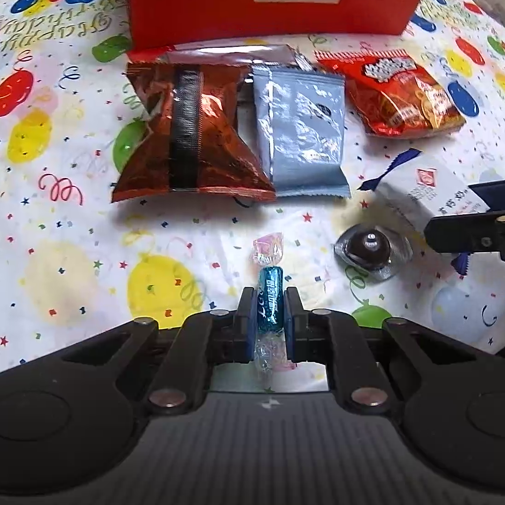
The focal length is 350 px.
Comparing the small blue wrapped candy with the balloon-print cloth, the object at greater depth is the balloon-print cloth.
For the light blue packet versus the brown foil bag, the deeper object is the light blue packet.
From the image, the width of the light blue packet is estimated at 0.055 metres.
